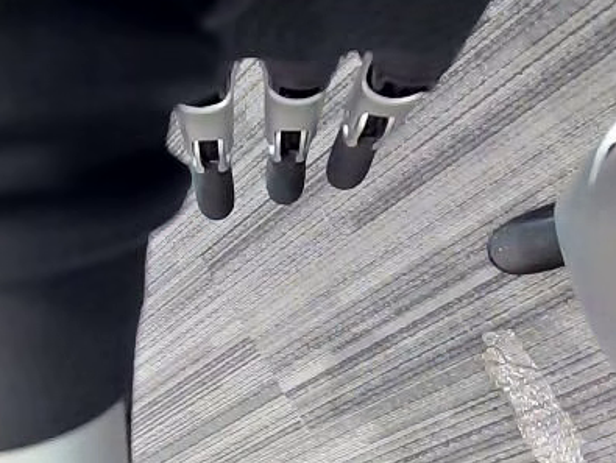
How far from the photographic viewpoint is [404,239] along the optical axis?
23.95 inches

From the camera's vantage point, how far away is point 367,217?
2.041ft

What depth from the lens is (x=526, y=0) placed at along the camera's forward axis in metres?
0.573

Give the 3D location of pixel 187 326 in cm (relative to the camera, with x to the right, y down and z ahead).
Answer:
(-18.7, 14.8, 71.2)

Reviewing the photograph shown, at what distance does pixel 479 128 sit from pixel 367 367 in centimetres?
30.9

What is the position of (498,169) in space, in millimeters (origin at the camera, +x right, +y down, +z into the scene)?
(203, -64, 578)

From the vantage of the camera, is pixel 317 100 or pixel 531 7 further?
pixel 531 7

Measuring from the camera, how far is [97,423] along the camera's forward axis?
58mm

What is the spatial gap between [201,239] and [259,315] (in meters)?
0.146

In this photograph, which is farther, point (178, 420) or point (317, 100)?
point (178, 420)

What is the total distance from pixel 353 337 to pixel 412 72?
547 mm

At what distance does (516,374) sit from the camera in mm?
571

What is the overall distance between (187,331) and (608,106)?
57.6 cm

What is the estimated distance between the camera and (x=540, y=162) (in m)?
0.566

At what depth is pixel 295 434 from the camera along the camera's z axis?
2.155 feet

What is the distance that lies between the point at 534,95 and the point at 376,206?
190 millimetres

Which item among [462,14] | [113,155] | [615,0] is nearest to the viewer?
[113,155]

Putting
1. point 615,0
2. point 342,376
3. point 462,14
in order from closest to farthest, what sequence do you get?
1. point 462,14
2. point 615,0
3. point 342,376

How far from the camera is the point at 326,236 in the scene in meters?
0.639

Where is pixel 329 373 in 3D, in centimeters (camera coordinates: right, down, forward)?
(3.1, 19.4, 63.9)

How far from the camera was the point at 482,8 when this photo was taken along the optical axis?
0.098 m

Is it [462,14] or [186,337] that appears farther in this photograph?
[186,337]
